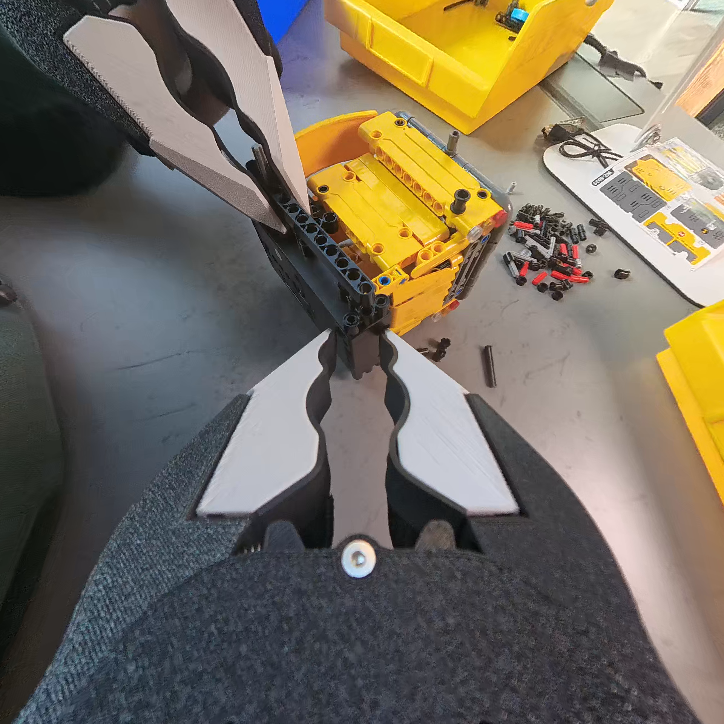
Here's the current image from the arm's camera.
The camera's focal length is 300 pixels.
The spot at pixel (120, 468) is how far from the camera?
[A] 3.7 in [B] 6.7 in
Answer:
B
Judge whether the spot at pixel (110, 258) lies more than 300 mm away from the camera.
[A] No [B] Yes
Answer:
A
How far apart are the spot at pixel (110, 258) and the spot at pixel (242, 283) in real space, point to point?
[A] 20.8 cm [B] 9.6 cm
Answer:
B
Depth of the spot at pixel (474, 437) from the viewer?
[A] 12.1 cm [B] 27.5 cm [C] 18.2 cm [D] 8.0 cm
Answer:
D
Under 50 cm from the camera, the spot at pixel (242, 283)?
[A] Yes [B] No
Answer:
A
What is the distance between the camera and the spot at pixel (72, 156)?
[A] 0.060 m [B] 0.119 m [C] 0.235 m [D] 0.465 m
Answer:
C
